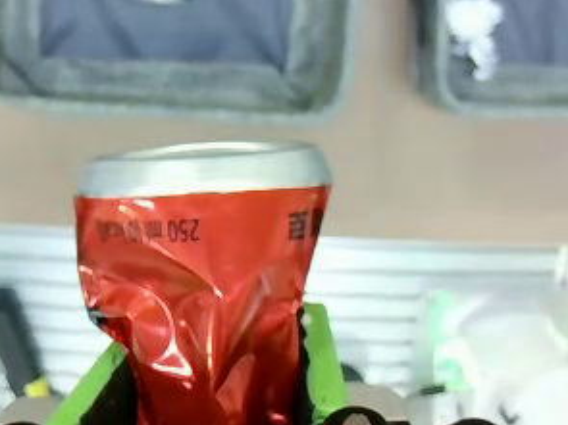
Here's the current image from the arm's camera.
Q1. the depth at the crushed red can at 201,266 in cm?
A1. 13.0

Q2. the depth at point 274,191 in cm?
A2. 13.3

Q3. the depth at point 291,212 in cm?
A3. 13.6

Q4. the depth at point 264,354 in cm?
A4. 13.8

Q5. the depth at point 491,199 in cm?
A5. 64.9

